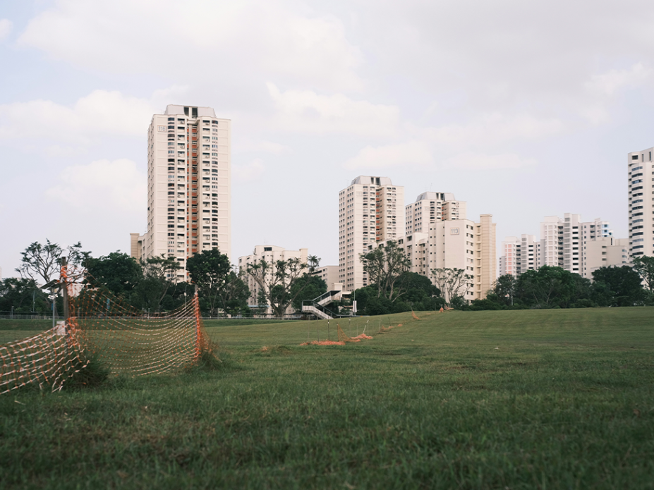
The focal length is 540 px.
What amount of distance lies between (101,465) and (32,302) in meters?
76.0

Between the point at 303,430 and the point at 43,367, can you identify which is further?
the point at 43,367

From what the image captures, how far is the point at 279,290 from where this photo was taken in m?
70.1

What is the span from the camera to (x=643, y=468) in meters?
3.32

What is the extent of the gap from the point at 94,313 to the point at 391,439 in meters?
9.18

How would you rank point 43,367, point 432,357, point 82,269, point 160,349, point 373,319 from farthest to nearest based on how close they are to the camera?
point 373,319 > point 160,349 > point 432,357 > point 82,269 > point 43,367

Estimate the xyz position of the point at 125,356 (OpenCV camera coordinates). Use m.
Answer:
(-4.62, 2.55, 12.20)

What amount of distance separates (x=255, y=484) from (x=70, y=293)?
7.38 m

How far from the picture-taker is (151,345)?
15.8 meters

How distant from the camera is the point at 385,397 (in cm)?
610

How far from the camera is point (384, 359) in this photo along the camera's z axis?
1179 centimetres

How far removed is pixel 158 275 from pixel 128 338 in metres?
53.7

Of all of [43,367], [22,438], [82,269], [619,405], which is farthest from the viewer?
[82,269]

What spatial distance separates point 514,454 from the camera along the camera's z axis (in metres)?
3.68

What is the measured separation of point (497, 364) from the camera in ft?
33.9

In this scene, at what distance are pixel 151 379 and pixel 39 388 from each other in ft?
5.88

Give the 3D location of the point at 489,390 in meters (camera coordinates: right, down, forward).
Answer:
(2.06, 1.84, 6.85)

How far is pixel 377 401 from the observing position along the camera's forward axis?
584 cm

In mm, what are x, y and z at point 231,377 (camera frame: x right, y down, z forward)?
(-1503, 2079, 8384)

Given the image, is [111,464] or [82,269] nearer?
[111,464]

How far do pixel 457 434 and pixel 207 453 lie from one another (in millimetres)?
1934

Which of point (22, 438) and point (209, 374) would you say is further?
point (209, 374)

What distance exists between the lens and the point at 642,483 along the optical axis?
306 centimetres
